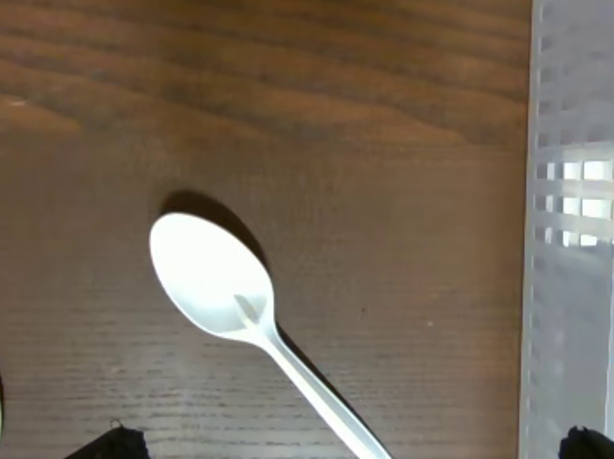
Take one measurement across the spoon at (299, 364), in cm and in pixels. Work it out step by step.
Actual span: about 14.9 cm
Opposite edges: (156, 222), (387, 452)
Apparent span = sqrt((387 - 156)^2 + (452 - 222)^2) = 326 px
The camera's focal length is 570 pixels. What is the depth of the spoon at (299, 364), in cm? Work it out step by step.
Depth = focal length * actual span / apparent span = 570 * 14.9 / 326 = 26.1 cm
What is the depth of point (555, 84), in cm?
23.4
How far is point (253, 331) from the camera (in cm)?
24.5
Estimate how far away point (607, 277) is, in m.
0.200
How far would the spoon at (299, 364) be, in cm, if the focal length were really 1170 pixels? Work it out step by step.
Depth = focal length * actual span / apparent span = 1170 * 14.9 / 326 = 53.5 cm
